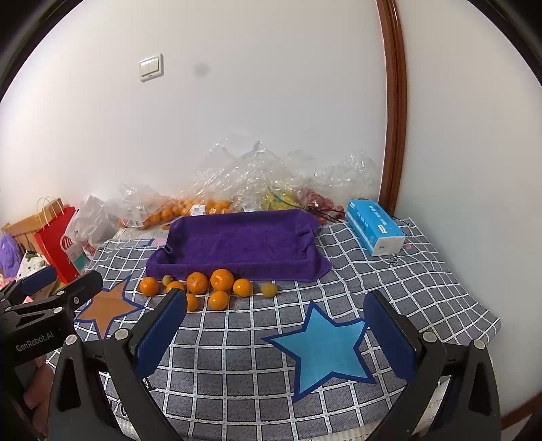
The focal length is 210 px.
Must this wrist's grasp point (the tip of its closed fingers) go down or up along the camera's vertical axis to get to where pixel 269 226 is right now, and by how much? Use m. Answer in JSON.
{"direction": "up", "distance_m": 0.049}

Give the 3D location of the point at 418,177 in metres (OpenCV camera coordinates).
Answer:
(0.450, -0.167, 0.526)

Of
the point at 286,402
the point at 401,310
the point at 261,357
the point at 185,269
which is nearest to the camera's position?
the point at 286,402

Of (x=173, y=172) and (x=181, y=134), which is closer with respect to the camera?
(x=181, y=134)

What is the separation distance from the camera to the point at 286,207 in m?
0.57

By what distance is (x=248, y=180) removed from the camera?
1.963ft

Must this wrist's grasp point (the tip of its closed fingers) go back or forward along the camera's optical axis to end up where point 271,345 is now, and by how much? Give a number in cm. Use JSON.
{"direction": "forward", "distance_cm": 13.9}

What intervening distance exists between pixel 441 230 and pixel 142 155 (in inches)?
37.86

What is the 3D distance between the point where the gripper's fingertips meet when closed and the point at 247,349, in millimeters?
193

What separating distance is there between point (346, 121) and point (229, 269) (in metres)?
0.56

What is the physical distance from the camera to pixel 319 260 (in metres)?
0.42

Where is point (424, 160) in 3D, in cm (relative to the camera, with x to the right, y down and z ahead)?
(44.9, -21.0, 48.3)

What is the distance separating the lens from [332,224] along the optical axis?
1.740ft

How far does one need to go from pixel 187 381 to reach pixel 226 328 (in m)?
0.11

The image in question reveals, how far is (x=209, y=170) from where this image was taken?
1.909 feet

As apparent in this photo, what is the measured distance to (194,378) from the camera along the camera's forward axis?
22.3cm

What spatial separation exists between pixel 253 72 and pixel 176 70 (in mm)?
244

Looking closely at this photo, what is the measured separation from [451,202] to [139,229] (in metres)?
0.92

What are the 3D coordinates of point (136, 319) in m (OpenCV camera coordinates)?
(-0.253, 0.161, 0.292)

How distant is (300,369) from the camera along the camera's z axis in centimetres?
24.0

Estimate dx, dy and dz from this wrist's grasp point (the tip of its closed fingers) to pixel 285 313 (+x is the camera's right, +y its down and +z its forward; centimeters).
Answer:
(1.6, 9.9, 19.6)

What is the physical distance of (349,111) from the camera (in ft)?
1.84

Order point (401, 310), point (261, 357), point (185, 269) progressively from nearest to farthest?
point (261, 357), point (401, 310), point (185, 269)

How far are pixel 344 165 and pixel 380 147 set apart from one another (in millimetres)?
167

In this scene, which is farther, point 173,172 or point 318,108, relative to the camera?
point 173,172

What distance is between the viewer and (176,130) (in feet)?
1.81

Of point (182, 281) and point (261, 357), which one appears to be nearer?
point (261, 357)
